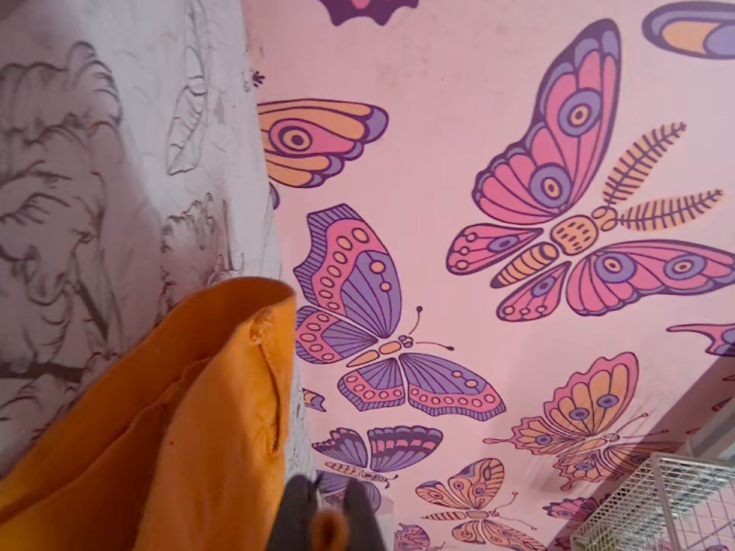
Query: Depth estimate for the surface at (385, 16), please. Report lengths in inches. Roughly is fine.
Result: Maybe 10in.
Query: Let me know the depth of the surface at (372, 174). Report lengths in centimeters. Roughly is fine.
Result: The depth is 33cm.
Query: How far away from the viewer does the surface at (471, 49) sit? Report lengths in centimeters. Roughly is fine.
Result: Around 26cm.
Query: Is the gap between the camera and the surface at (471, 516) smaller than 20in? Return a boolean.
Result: False
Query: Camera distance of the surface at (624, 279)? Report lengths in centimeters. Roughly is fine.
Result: Approximately 39cm.
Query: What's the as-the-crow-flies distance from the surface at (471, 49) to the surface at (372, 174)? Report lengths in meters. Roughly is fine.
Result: Roughly 0.10m in a straight line.
